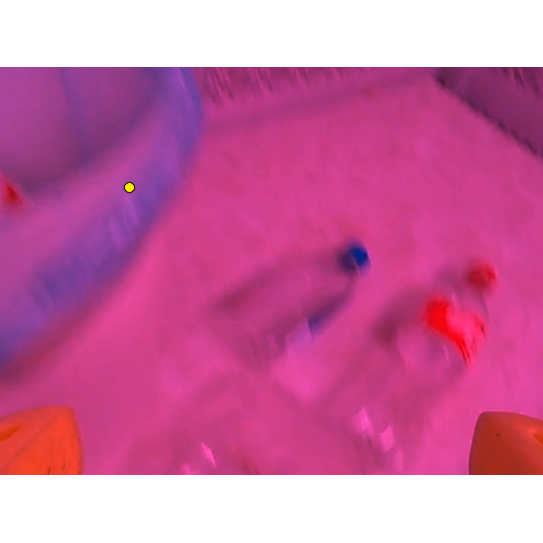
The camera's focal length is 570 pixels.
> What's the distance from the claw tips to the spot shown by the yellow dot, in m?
about 0.146 m
